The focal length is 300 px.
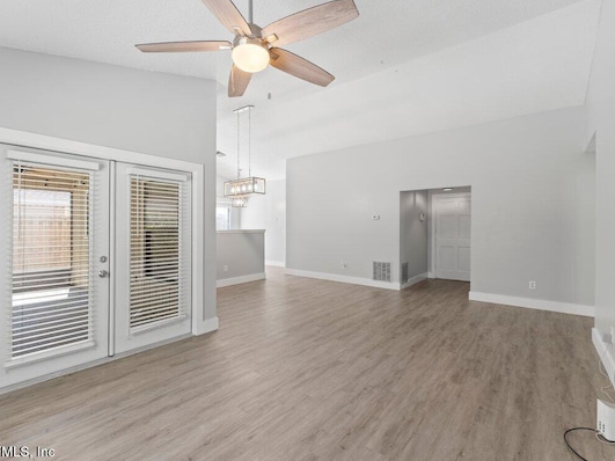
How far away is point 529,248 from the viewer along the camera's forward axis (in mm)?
4949

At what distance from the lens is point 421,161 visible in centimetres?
602

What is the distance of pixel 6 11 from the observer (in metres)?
1.91

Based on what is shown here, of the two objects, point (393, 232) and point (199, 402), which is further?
point (393, 232)

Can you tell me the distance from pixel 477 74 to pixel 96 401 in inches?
222

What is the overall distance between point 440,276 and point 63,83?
776 centimetres

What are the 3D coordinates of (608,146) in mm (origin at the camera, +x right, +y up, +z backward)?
(2658, 745, -2715)

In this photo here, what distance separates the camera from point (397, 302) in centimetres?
529

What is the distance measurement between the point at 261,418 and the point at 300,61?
266 cm

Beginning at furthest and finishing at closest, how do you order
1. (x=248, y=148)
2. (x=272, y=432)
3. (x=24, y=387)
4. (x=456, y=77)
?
1. (x=248, y=148)
2. (x=456, y=77)
3. (x=24, y=387)
4. (x=272, y=432)

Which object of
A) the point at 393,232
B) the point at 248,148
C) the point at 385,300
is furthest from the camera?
the point at 248,148

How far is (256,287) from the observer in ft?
21.2

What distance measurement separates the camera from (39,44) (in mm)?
2343

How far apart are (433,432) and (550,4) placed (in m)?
3.63

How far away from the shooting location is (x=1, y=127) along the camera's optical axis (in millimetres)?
2270

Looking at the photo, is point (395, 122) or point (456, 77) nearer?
point (456, 77)

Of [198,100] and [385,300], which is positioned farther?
[385,300]

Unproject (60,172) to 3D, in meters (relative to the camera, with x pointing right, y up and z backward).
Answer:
(-2.23, 0.53, -2.60)

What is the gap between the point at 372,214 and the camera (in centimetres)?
672

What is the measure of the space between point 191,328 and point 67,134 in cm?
243

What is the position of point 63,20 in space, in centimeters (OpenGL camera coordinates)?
(-182, 156, -212)

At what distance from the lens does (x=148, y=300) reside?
10.6 feet

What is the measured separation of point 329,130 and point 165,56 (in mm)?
3997
